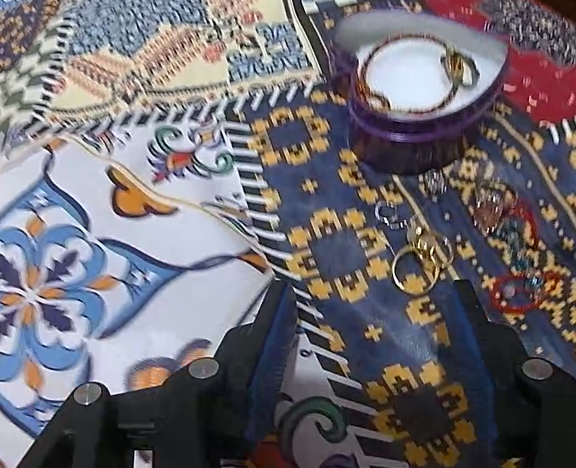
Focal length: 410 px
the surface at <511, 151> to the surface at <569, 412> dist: 15.5 cm
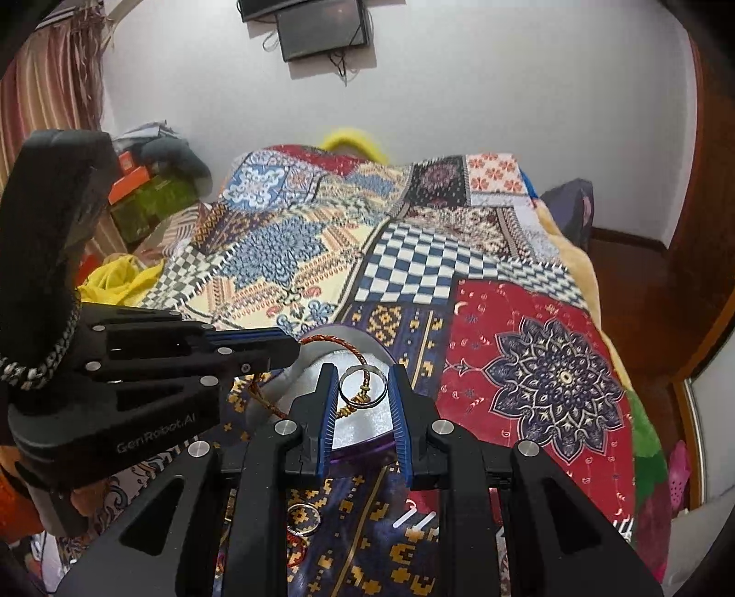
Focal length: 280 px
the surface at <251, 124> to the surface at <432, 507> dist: 164.1 cm
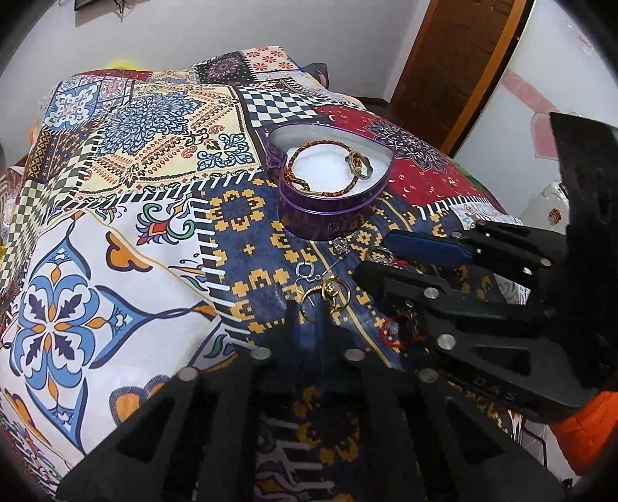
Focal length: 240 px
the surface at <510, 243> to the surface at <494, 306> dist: 6.7 cm
